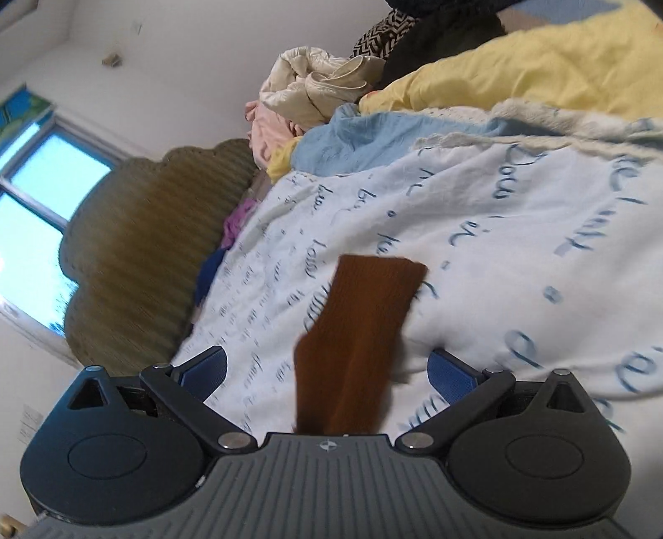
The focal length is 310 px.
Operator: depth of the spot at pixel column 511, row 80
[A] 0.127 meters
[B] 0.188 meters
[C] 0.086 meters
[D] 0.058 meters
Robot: [A] 0.127 meters
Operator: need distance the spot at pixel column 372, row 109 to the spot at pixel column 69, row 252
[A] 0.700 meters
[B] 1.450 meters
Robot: [B] 1.450 meters
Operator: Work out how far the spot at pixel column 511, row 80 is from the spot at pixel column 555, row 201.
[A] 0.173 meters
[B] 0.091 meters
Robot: [B] 0.091 meters
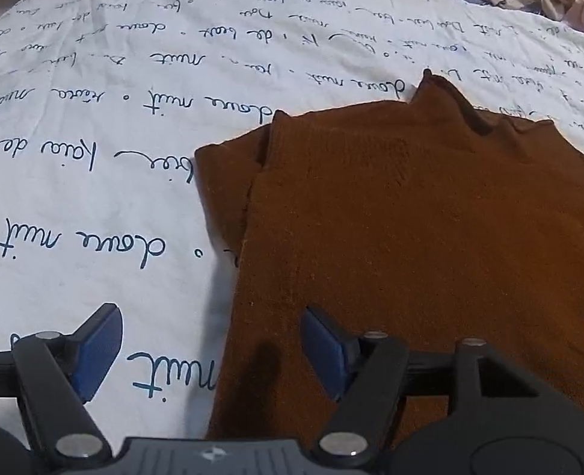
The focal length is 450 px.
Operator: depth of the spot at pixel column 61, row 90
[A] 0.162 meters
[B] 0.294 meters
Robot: [B] 0.294 meters
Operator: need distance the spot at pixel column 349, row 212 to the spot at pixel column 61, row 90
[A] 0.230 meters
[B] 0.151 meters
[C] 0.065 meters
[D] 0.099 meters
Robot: [A] 0.230 meters
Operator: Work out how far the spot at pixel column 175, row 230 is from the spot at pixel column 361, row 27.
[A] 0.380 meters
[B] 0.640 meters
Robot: [A] 0.380 meters
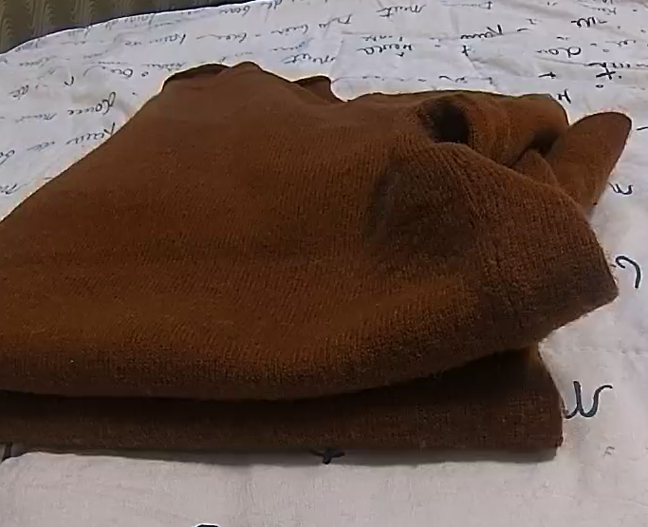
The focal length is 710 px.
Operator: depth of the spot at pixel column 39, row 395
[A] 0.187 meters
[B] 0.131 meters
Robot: [A] 0.187 meters
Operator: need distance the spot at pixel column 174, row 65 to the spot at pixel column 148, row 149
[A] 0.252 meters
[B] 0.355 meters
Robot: [B] 0.355 meters
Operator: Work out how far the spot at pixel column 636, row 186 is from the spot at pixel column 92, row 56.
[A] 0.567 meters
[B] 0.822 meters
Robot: [A] 0.567 meters
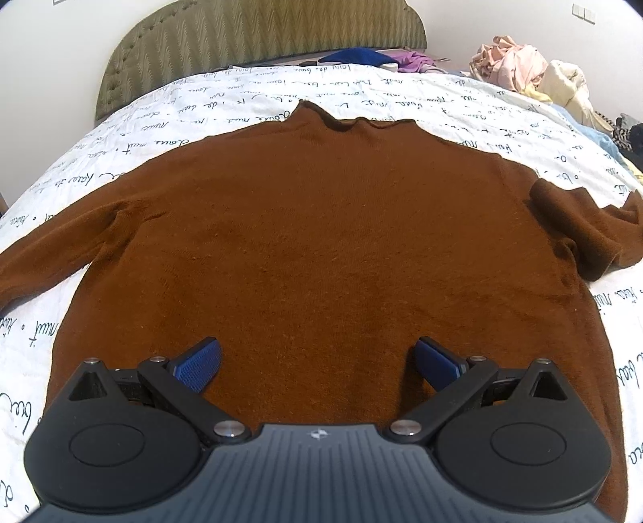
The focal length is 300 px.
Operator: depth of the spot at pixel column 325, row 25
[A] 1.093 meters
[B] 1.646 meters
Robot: [A] 1.093 meters
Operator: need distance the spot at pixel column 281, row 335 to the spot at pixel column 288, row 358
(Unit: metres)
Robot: 0.014 meters.
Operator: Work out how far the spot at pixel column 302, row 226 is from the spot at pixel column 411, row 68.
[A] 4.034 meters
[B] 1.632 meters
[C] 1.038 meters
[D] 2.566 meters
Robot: [C] 1.038 meters
